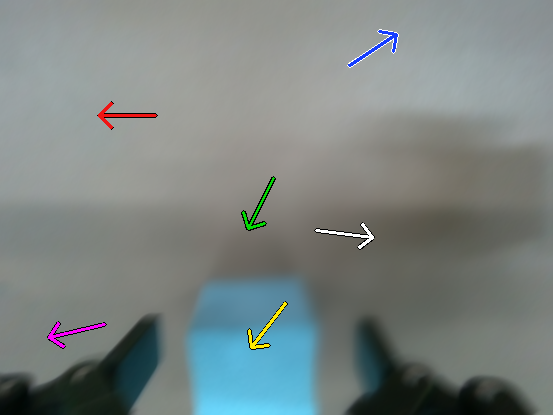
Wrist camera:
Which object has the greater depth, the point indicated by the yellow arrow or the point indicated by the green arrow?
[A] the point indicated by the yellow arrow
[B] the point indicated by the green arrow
B
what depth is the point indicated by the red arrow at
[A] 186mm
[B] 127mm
A
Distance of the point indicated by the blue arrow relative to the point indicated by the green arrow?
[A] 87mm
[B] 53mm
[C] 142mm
C
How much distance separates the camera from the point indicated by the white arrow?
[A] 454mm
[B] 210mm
B
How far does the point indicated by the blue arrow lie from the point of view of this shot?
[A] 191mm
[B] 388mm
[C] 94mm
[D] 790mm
A
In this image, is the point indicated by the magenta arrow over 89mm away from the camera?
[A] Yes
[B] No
A
